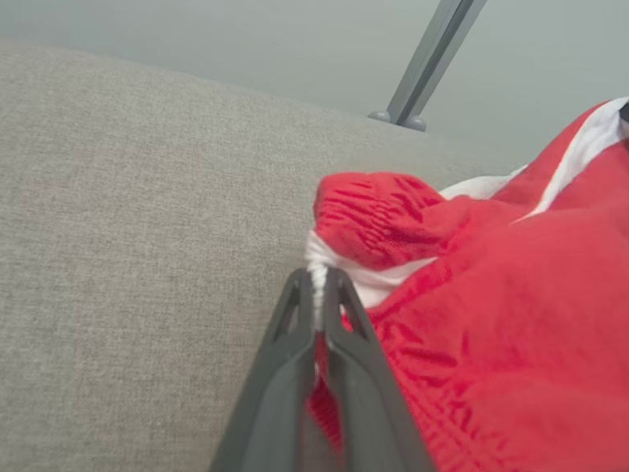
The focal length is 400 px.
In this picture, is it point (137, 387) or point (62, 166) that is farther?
point (62, 166)

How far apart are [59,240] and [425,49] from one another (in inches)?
22.64

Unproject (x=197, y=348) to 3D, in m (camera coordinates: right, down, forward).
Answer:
(-0.041, 0.040, 0.141)

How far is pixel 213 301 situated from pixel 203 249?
27 mm

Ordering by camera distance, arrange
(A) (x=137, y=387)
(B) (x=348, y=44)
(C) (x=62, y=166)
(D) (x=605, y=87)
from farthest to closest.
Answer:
(D) (x=605, y=87) > (B) (x=348, y=44) > (C) (x=62, y=166) > (A) (x=137, y=387)

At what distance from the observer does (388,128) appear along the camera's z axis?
33.5 cm

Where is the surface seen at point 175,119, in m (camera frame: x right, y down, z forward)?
(-0.082, -0.069, 0.239)

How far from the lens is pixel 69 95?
0.227 meters

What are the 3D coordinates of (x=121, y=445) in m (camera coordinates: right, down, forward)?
(-0.056, 0.061, 0.114)

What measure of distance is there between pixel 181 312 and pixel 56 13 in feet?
1.724

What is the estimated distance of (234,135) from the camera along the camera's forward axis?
0.246m

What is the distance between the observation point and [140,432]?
118 millimetres

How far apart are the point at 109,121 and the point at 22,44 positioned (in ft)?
0.343

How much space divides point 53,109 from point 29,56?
0.068 meters

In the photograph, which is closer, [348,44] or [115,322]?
[115,322]

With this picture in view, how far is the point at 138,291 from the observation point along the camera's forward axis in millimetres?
149

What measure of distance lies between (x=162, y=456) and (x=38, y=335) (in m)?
0.057

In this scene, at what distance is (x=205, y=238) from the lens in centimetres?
17.7

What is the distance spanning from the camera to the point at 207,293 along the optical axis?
15.7 centimetres

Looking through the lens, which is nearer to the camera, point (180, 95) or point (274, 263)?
point (274, 263)

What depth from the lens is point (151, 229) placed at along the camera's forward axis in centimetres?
17.1

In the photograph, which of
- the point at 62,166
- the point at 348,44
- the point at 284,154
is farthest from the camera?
the point at 348,44

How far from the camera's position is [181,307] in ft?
0.491
